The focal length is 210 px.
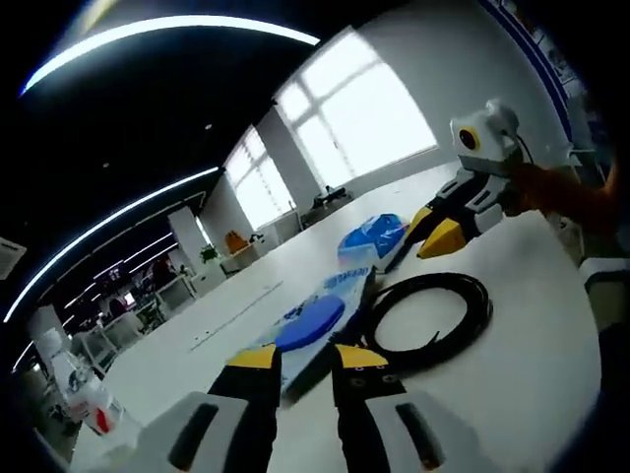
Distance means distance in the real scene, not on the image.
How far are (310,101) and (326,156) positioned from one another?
33.25 inches

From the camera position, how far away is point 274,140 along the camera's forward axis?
10.230ft

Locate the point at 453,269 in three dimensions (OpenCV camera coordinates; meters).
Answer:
(0.180, 0.023, 0.218)

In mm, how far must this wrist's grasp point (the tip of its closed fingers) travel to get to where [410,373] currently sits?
94

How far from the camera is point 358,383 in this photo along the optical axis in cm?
7.4

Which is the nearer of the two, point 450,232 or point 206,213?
point 450,232

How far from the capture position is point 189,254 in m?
5.036

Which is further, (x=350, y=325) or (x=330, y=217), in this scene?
(x=330, y=217)

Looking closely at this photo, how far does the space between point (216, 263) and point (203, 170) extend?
7.332 ft

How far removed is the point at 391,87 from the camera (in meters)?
1.597

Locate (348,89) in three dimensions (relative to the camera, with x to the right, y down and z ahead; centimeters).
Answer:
(46.4, -194.1, 192.2)

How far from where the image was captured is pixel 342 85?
76.34 inches

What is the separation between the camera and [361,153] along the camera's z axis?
2.327 meters

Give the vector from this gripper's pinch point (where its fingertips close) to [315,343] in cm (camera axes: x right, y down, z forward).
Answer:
(0.8, 4.5, 7.7)

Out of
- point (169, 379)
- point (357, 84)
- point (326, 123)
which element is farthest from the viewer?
point (326, 123)

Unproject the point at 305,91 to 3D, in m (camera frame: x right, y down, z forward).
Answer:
(-0.065, -2.238, 2.299)

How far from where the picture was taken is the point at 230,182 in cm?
482.5

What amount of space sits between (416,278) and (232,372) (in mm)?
221

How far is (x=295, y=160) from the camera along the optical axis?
9.958 ft

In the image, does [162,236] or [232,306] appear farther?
[162,236]

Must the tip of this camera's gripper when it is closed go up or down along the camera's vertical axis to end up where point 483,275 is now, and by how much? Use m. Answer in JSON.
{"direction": "up", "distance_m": 0.023}

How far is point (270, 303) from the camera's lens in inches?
16.94

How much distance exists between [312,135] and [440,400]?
3116 millimetres

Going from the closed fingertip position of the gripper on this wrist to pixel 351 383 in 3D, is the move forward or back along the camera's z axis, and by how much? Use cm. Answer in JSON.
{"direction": "back", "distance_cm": 5.0}

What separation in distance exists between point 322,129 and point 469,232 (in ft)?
9.399

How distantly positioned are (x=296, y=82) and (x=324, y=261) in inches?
119.90

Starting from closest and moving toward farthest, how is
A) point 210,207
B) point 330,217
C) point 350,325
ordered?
1. point 350,325
2. point 330,217
3. point 210,207
